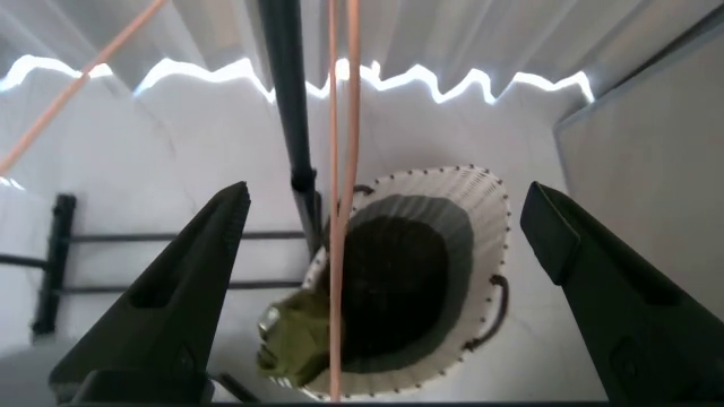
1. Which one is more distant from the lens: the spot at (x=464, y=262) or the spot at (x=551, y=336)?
I'd go with the spot at (x=551, y=336).
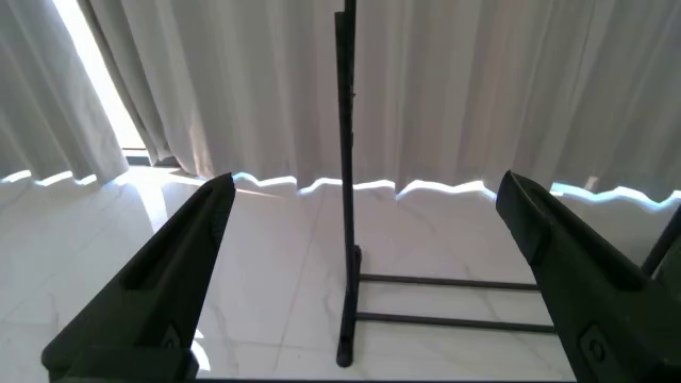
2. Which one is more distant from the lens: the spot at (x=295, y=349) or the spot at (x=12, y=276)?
I'd go with the spot at (x=12, y=276).
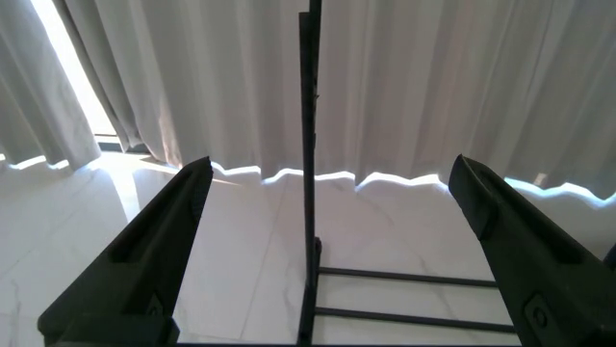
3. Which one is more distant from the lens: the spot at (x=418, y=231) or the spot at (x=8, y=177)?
I'd go with the spot at (x=8, y=177).
